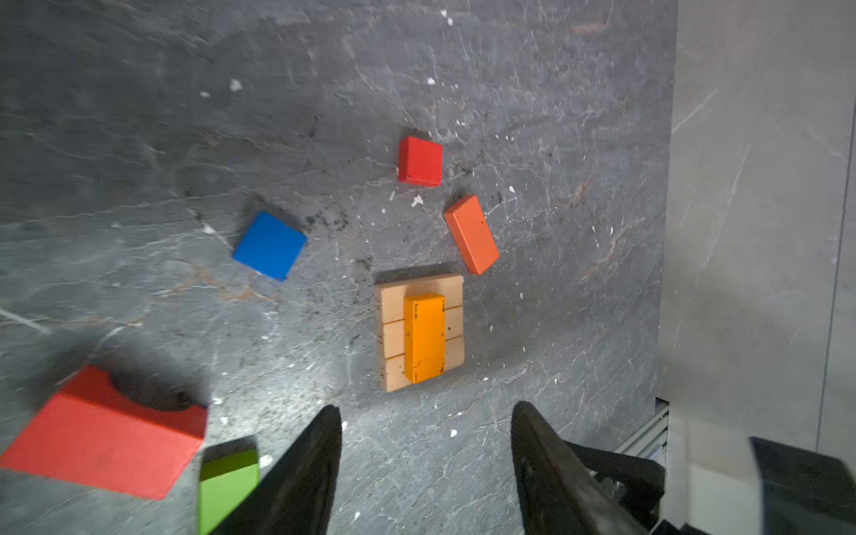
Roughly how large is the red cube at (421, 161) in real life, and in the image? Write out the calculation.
Actual size ≈ 3.3 cm
Endpoints: (399, 161), (442, 162)
Size in the image = √((442 - 399)² + (162 - 161)²) = 43 px
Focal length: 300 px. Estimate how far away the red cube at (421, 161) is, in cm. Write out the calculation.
Distance = focal length × actual size / size in the image = 300 × 3.3 / 43 = 23.0 cm
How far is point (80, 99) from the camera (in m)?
0.14
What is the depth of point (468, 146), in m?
0.27
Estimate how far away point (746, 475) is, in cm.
10.7
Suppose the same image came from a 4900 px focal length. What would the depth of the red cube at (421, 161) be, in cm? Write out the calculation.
Distance = focal length × actual size / size in the image = 4900 × 3.3 / 43 = 376.0 cm
